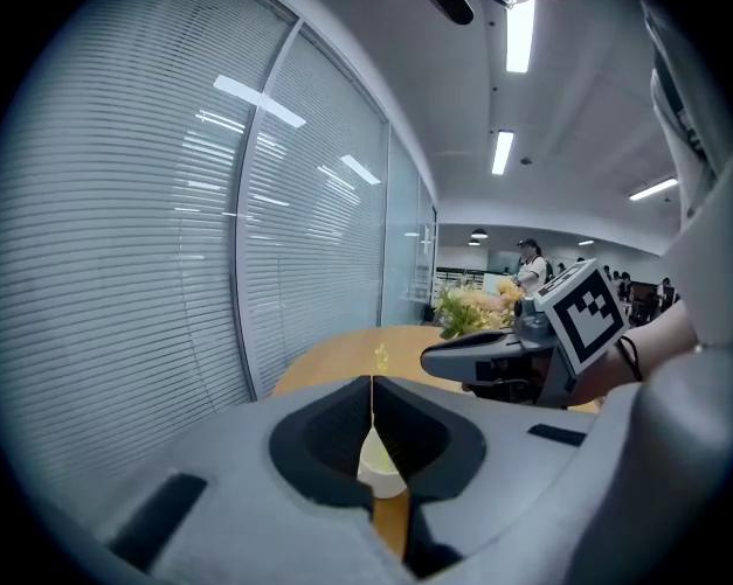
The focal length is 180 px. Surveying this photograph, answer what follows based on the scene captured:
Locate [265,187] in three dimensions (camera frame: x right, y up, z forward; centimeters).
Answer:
(-35.6, 37.1, 52.2)

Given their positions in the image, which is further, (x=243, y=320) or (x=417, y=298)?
(x=417, y=298)

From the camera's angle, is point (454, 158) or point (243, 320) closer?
point (243, 320)

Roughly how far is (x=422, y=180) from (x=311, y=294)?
2396 mm

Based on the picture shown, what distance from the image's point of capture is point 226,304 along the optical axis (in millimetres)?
486

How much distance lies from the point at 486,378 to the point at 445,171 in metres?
4.289

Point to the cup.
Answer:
(378,464)

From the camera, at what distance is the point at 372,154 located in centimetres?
105.0

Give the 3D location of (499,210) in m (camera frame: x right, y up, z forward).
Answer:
(2.812, 1.738, 2.996)

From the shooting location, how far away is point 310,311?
0.807 meters

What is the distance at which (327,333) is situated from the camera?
37.03 inches

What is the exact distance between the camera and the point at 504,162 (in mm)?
1830

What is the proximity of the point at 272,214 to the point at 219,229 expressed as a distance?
201mm

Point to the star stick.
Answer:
[379,353]

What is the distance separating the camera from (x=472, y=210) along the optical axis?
3235 mm

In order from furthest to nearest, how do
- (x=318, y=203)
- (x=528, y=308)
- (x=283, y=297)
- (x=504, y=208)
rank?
1. (x=504, y=208)
2. (x=318, y=203)
3. (x=283, y=297)
4. (x=528, y=308)

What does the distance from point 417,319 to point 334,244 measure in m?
2.313

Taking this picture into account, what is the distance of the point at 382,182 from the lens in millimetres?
1228

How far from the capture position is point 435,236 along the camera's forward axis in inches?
140.86
